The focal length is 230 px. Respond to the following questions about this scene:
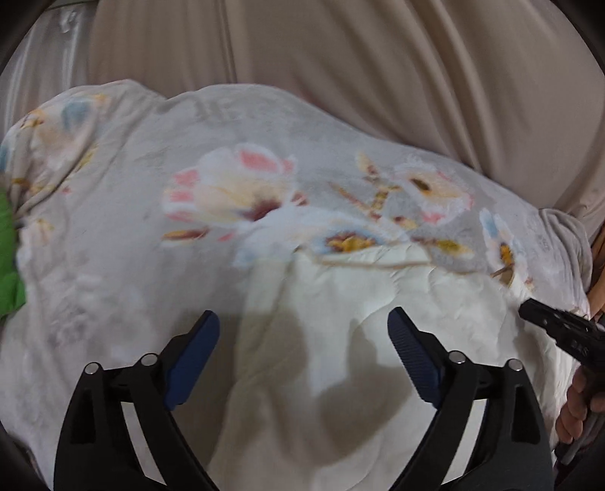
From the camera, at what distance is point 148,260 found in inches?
8.21

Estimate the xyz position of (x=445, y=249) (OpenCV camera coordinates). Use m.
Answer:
(0.211, 0.006, 0.294)

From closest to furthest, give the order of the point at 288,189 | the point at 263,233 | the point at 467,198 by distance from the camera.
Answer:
the point at 263,233, the point at 288,189, the point at 467,198

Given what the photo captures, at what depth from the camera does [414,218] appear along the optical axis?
0.311 metres

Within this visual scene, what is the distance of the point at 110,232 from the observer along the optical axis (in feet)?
0.724

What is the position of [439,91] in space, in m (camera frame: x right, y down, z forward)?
(0.259, -0.290, 0.306)

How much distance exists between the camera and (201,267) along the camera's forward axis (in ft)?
0.711

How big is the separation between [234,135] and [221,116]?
0.056 m

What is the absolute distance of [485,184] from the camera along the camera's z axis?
408 mm

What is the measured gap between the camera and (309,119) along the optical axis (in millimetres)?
390

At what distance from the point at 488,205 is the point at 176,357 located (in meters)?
0.523

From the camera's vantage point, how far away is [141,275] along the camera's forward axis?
0.640ft

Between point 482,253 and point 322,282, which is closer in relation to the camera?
point 322,282

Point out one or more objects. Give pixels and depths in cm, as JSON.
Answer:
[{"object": "floral blanket", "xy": [151, 181], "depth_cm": 27.5}, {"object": "cream quilted garment", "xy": [378, 302], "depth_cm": 16.9}]

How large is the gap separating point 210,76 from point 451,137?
21.01 inches

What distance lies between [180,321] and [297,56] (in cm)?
45.8

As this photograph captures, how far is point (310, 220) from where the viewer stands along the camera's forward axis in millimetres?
283

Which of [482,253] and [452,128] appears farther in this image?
[452,128]
